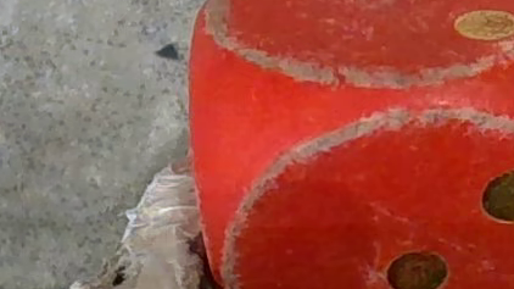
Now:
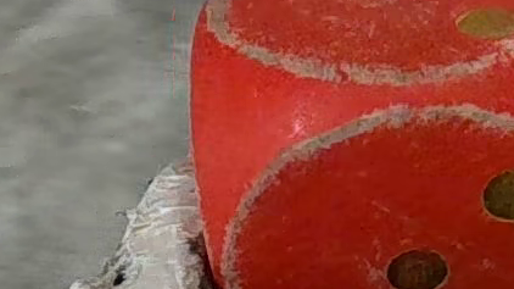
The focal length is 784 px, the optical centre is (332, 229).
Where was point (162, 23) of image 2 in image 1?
out of view
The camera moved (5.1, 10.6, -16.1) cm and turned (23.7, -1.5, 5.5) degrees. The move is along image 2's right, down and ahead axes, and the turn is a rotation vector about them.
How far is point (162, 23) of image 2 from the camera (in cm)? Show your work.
In image 1: out of view, so can't triangulate
Estimated depth ≈ 70.0 cm
